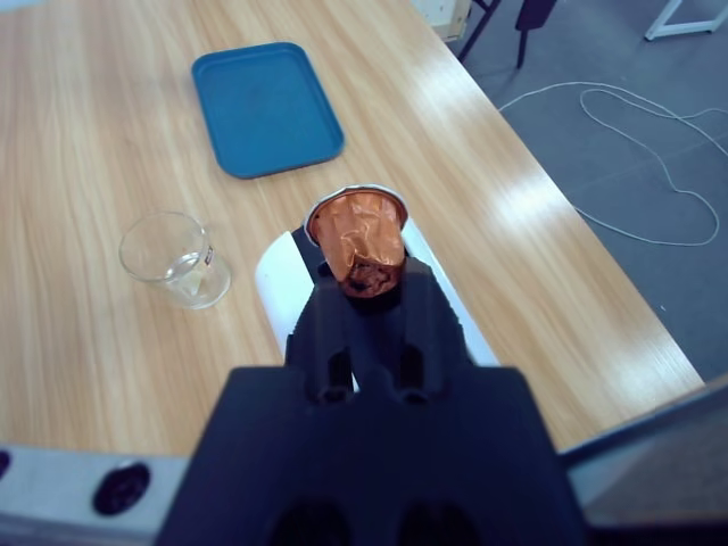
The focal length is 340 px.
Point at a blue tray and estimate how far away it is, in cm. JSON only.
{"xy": [271, 122], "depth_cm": 47.2}
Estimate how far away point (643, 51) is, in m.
1.991
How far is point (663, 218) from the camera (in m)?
1.489
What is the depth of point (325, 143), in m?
0.467
